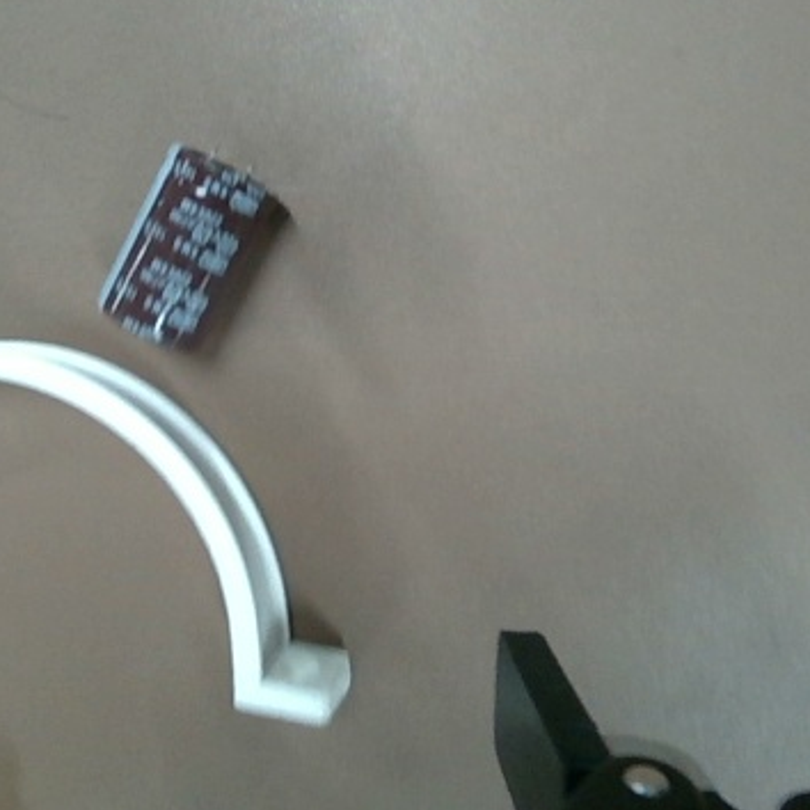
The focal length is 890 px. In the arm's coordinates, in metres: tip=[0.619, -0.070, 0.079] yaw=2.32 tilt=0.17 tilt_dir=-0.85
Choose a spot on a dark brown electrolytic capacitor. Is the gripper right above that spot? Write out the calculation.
Dark brown electrolytic capacitor: pixel (204, 225)
Where the gripper would land: (305, 543)
Error right in the picture ≈ -0.018 m
Error up in the picture ≈ 0.086 m
Picture right, in the arm's axes = (cos(yaw), sin(yaw)) = (cos(2.32), sin(2.32)) = (-0.681, 0.732)
Picture up, in the arm's axes = (-sin(yaw), cos(yaw)) = (-0.732, -0.681)
Move = error right × picture right + error up × picture up = -0.018 × (-0.681, 0.732) + 0.086 × (-0.732, -0.681) = (-0.051, -0.072) m
Target = tip + move = (0.619, -0.070) + (-0.051, -0.072) = (0.568, -0.142) m
Length of the move = √((-0.051)² + (-0.072)²) = 0.088 m
Lined up (within 0.02 m)? 0.088 ≥ 0.02, so no
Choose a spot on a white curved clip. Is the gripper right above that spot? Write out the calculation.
White curved clip: pixel (287, 678)
Where the gripper would land: (305, 543)
Error right in the picture ≈ -0.002 m
Error up in the picture ≈ -0.030 m
Picture right, in the arm's axes = (cos(yaw), sin(yaw)) = (cos(2.32), sin(2.32)) = (-0.681, 0.732)
Picture up, in the arm's axes = (-sin(yaw), cos(yaw)) = (-0.732, -0.681)
Move = error right × picture right + error up × picture up = -0.002 × (-0.681, 0.732) + (-0.030) × (-0.732, -0.681) = (0.023, 0.019) m
Target = tip + move = (0.619, -0.070) + (0.023, 0.019) = (0.642, -0.051) m
Length of the move = √(0.023² + 0.019²) = 0.030 m
Lined up (within 0.02 m)? 0.030 ≥ 0.02, so no
